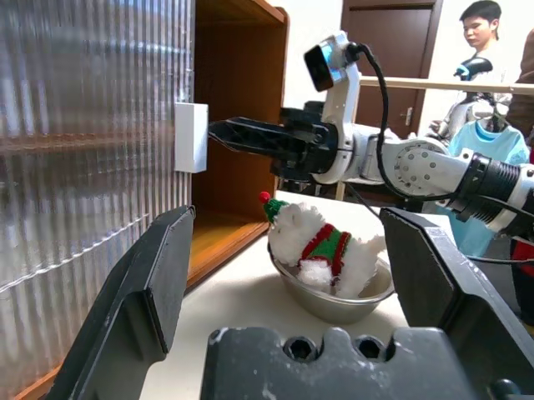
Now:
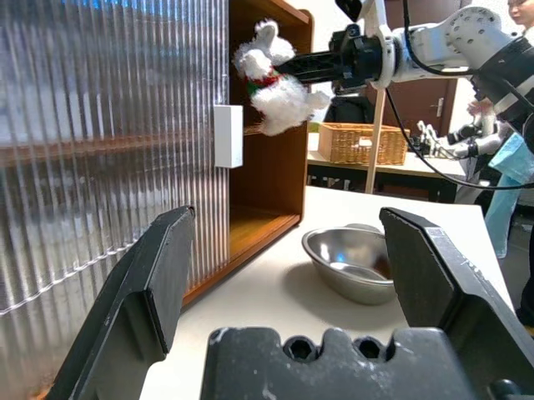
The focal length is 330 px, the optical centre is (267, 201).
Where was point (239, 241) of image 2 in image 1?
[202, 250]
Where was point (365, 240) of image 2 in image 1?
hidden
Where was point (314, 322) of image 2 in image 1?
hidden
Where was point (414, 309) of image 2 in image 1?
on the gripper
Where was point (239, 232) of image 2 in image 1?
[203, 240]
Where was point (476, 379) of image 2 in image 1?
on the gripper
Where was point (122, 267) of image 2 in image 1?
on the gripper
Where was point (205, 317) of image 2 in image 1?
hidden
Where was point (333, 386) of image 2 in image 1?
on the gripper
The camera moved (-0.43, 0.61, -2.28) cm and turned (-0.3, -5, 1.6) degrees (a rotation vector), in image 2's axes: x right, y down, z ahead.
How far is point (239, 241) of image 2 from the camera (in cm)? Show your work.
Same point in image 1: (202, 250)
Lens distortion: small
Corrected for the turn = (202, 250) rotated by (0.3, 5, -1.6) degrees = (233, 249)
Parallax in y = 249 - 241 = 8 px, too small to triangulate
Estimated depth ≈ 44.0 cm
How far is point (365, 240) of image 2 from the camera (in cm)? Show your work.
Same point in image 1: hidden, so can't triangulate
Estimated depth ≈ 42.1 cm
